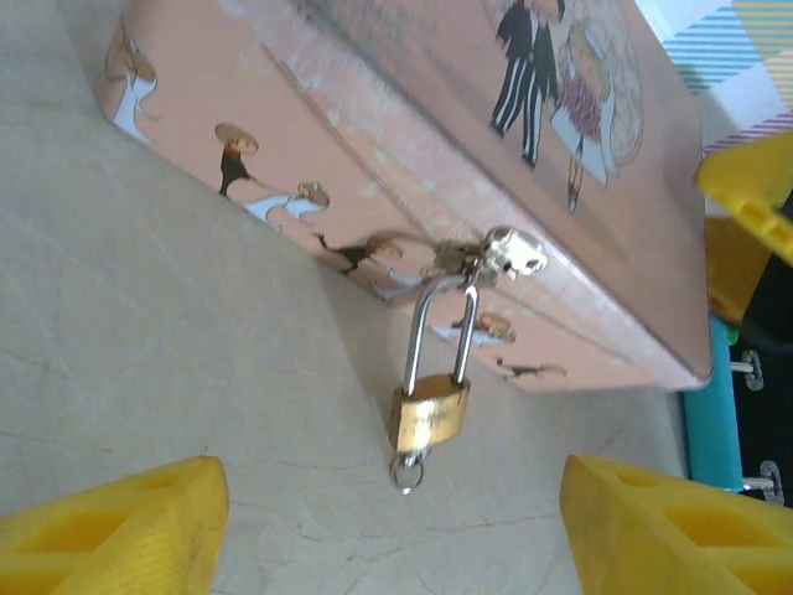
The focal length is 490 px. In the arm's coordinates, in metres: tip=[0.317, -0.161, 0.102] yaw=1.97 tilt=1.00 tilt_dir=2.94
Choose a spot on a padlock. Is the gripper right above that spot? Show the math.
Padlock: pixel (429, 415)
Where the gripper would land: (217, 474)
Offset right in the picture: about 0.066 m
Offset up in the picture: about 0.019 m
Picture right, in the arm's axes = (cos(yaw), sin(yaw)) = (cos(1.97), sin(1.97)) = (-0.389, 0.921)
Picture up, in the arm's axes = (-sin(yaw), cos(yaw)) = (-0.921, -0.389)
Move = offset right * picture right + offset up * picture up = 0.066 * (-0.389, 0.921) + 0.019 * (-0.921, -0.389) = (-0.043, 0.053) m
New position = tip + move = (0.317, -0.161) + (-0.043, 0.053) = (0.274, -0.108) m
Length of the move = sqrt((-0.043)^2 + 0.053^2) = 0.068 m
Lined up (within 0.02 m)? 0.068 >= 0.02, so no
